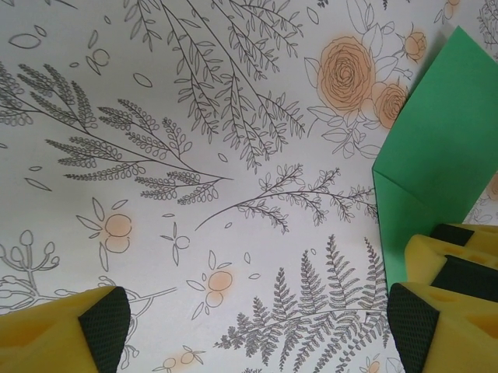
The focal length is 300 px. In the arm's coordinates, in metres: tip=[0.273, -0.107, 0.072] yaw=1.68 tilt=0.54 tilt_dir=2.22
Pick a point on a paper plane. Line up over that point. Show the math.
Paper plane: pixel (436, 156)
Going straight down, the gripper lands at: (199, 239)
Offset right in the picture ≈ 0.163 m
Offset up in the picture ≈ 0.031 m
Picture right, in the arm's axes = (cos(yaw), sin(yaw)) = (cos(1.68), sin(1.68)) = (-0.109, 0.994)
Picture up, in the arm's axes = (-sin(yaw), cos(yaw)) = (-0.994, -0.109)
Move = offset right × picture right + offset up × picture up = 0.163 × (-0.109, 0.994) + 0.031 × (-0.994, -0.109) = (-0.049, 0.159) m
Goal = tip + move = (0.273, -0.107) + (-0.049, 0.159) = (0.224, 0.052) m
Length of the move = √((-0.049)² + 0.159²) = 0.166 m
Already lined up (within 0.02 m)? 0.166 ≥ 0.02, so no
